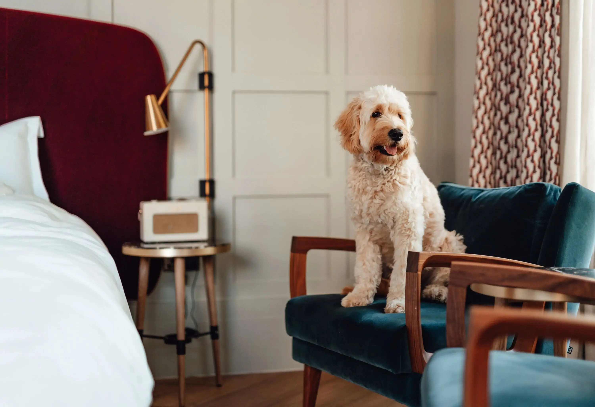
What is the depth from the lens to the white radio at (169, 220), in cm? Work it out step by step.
Opposite edges: (138, 218), (209, 216)
Actual size parallel to the image plane ≈ 35.8 cm
Apparent size = sqrt((209 - 138)^2 + (218 - 216)^2) = 71 px
Focal length ≈ 510 px
Distance = focal length * actual size / apparent size = 510 * 35.8 / 71 = 257.2 cm
